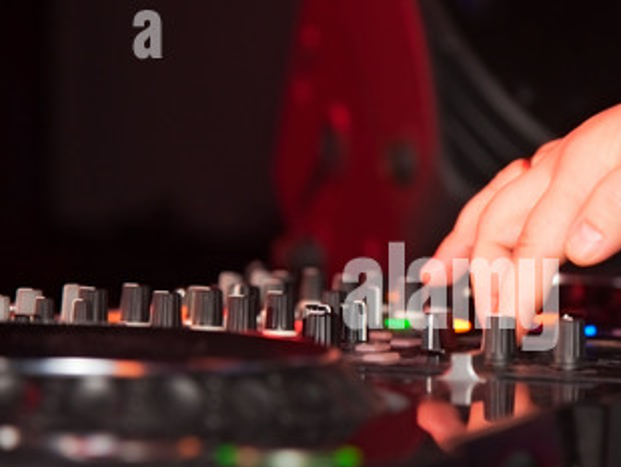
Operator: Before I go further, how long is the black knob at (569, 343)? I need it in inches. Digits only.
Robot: 0.7
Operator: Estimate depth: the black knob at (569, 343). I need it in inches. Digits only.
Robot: 33.2
